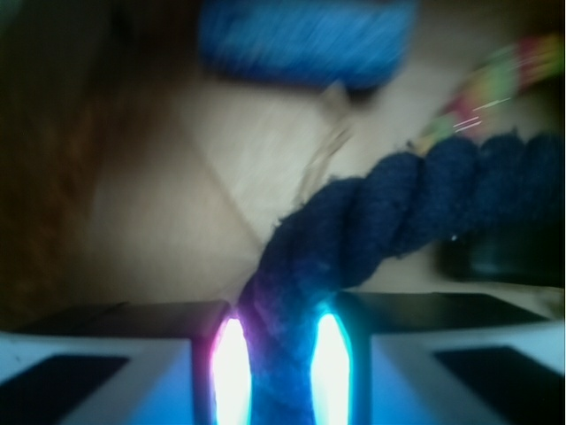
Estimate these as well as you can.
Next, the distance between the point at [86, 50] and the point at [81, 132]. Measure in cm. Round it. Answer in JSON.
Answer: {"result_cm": 3}
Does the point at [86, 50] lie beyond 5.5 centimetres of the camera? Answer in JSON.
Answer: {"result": true}
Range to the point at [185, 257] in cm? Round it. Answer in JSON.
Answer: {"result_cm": 12}
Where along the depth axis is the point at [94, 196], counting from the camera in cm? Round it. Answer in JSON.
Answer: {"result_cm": 12}
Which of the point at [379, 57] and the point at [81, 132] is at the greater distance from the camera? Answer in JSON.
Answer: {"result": "point at [81, 132]"}
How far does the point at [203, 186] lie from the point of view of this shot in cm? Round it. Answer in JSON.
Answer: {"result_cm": 12}
